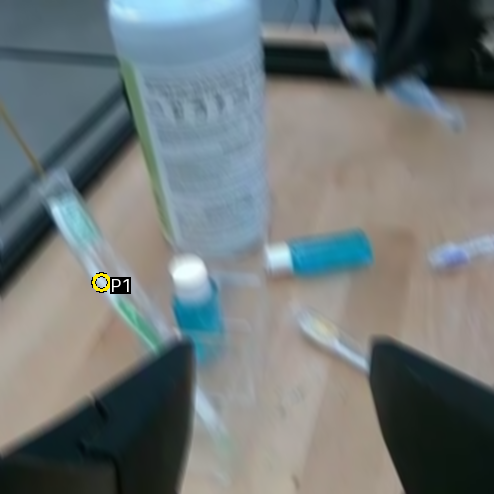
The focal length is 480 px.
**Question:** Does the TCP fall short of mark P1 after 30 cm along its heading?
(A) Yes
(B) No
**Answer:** B

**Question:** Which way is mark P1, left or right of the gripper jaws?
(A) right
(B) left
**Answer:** B

